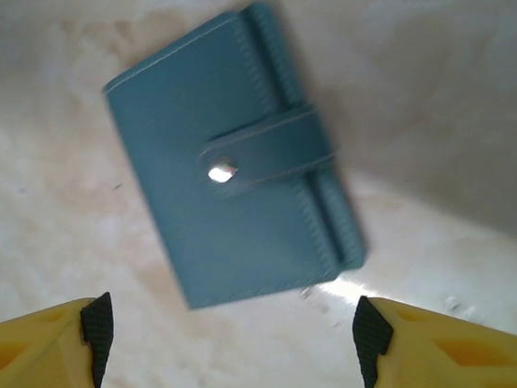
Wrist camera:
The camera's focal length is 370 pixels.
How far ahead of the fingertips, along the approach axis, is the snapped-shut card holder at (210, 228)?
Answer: 6.1 centimetres
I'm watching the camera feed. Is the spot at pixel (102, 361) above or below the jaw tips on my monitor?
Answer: below
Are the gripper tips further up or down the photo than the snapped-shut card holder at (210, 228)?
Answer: down
